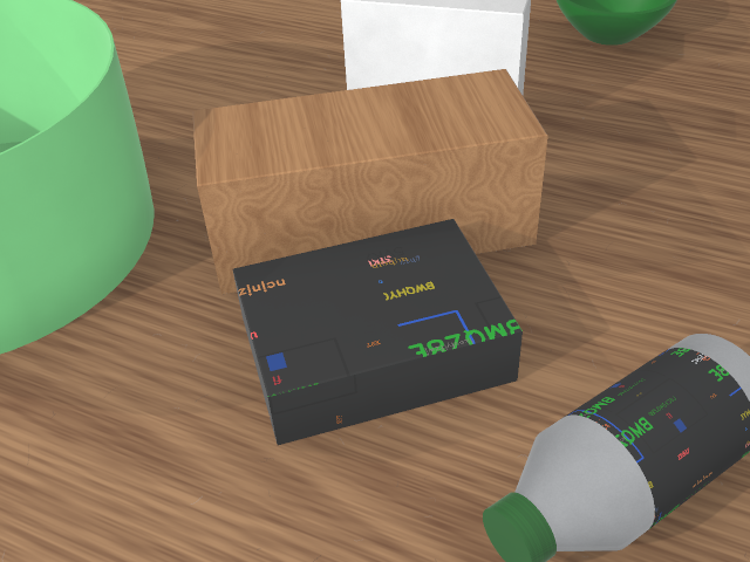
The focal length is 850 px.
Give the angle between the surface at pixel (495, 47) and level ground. 90°.
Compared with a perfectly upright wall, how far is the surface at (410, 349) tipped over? 90°.
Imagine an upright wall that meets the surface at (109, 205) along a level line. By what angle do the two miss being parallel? 1°.
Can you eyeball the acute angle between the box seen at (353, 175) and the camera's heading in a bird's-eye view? 81°.
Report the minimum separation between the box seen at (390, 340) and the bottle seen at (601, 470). 0.049 m.
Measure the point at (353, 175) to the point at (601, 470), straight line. 0.208 m.
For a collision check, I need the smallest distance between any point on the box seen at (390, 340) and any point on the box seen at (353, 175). 0.008 m.
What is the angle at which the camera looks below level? 43°.
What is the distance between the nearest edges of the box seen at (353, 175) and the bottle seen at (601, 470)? 0.127 m.
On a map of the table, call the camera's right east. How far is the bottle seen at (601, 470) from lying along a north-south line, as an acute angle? 57°.
